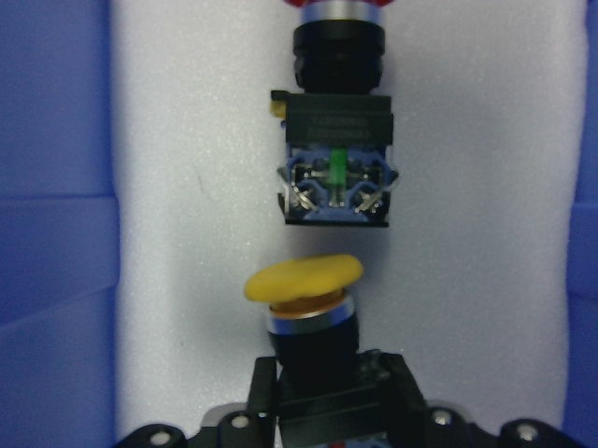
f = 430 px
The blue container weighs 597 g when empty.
### Quick one: depth of the red button near column 334, row 56, in mm?
129

### How far is point column 160, row 40 from where the picture was taken, in mm?
156

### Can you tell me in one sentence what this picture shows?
Two push-button switches, one with a yellow cap and one with a red cap partly out of view, are over a white surface between blue walls, with a black gripper at the bottom.

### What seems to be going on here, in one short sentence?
A gripper seems to be picking up or placing a push-button switch.

### Give me the depth of the yellow button near column 305, row 280. Report lengths in mm.
131

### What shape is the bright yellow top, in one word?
Round

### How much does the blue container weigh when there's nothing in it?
597 g

